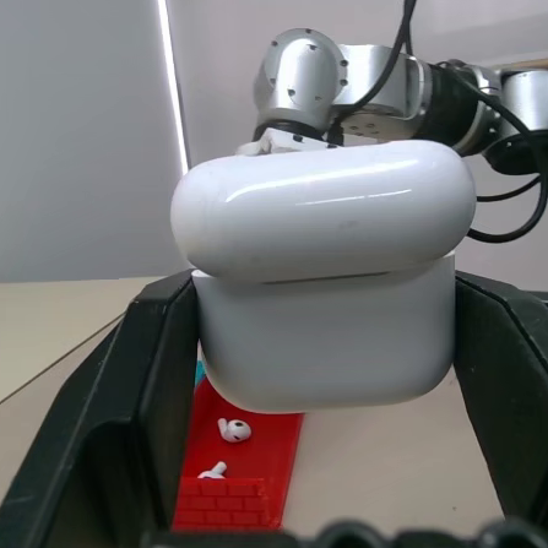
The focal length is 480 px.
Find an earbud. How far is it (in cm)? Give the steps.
Position in the image: (235, 430)
Opposite edges: (220, 430), (250, 430)
Apparent span = 250 - 220 = 30 px
True span ≈ 2.1 cm
Depth = focal length · true span / apparent span = 480 · 2.1 / 30 = 33.6 cm
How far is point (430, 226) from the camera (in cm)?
7.8
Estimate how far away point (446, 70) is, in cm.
32.9
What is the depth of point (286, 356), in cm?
9.2
